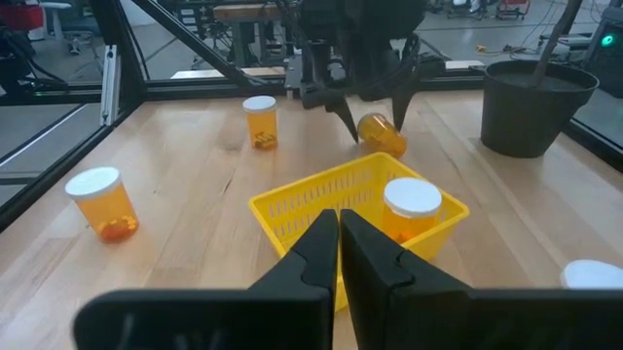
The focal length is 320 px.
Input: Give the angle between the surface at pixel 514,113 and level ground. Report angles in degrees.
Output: 78
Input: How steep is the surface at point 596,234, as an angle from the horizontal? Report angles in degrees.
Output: 0
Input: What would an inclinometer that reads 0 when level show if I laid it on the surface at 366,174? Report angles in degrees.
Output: 73
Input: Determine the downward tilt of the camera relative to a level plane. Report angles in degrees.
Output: 36
